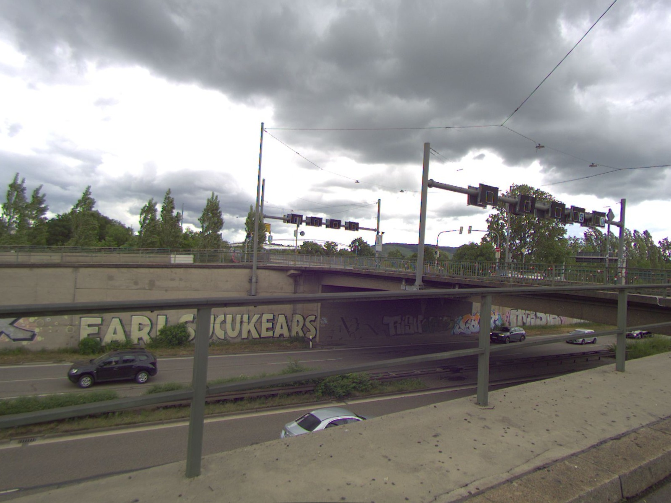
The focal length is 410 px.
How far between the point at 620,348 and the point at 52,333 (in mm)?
47669

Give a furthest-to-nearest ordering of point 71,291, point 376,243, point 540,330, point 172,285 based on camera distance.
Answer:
point 376,243, point 540,330, point 172,285, point 71,291

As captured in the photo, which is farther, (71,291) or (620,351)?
(620,351)

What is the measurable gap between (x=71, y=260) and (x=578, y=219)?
127 ft

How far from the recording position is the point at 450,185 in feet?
87.4

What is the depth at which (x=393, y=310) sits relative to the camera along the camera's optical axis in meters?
43.3

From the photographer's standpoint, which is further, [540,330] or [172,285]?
[540,330]

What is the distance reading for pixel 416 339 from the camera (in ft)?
135

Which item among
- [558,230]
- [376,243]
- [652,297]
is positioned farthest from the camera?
[558,230]

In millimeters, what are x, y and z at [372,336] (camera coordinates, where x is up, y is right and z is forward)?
(-8157, 3645, 41064)

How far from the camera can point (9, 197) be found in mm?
35008

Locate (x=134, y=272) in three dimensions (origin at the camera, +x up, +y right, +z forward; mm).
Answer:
(-1482, -14990, 30426)

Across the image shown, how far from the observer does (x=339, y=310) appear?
130 feet

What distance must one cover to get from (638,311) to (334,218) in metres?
45.0

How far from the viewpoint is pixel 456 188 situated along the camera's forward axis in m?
26.9

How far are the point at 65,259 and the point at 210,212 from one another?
1750 cm

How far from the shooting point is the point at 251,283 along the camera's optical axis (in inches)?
1368

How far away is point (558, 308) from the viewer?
64.8 ft

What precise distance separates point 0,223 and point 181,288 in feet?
57.7

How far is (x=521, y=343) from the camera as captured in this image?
42252 millimetres

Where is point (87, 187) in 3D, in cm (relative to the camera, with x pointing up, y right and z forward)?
(596, -2408, 3949)

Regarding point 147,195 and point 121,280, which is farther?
point 147,195

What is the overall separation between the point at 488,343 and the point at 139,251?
33.9 metres
